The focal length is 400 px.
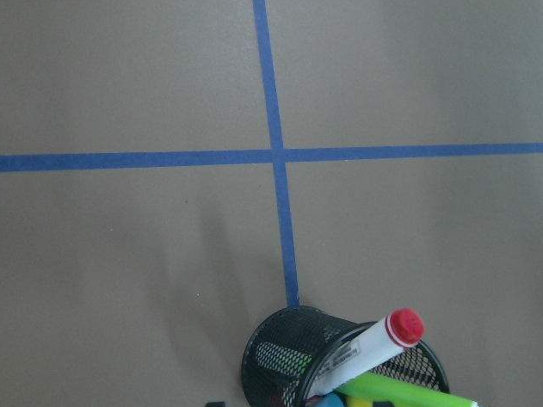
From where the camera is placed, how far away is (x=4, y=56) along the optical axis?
0.24 metres

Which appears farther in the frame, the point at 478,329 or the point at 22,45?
the point at 478,329

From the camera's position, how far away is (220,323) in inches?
10.54

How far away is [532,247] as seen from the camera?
375 mm

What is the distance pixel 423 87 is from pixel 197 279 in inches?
9.93

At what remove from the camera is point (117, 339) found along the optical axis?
0.806ft

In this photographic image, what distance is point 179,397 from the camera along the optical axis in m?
0.25

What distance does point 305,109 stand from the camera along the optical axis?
30.8cm

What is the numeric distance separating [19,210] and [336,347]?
0.20m

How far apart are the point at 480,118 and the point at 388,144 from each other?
0.354 feet

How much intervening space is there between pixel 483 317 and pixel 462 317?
0.02m

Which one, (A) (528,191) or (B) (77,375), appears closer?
(B) (77,375)

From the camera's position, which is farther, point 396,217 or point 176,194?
point 396,217

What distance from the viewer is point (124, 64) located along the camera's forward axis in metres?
0.27

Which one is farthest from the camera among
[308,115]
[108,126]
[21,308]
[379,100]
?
[379,100]

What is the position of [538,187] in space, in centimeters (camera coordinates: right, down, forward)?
(25.8, -1.6, 38.6)

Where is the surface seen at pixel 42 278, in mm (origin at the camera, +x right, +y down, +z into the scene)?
(-136, 44, 236)

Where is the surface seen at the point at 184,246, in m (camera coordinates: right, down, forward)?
(-0.058, 0.029, 0.266)

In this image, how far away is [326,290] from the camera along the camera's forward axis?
297 mm

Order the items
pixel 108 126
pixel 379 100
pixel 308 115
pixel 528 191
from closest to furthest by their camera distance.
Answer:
pixel 108 126, pixel 308 115, pixel 379 100, pixel 528 191

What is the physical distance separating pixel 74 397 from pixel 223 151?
0.585 feet

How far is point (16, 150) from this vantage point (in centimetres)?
23.9

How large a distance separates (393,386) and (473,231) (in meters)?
0.19
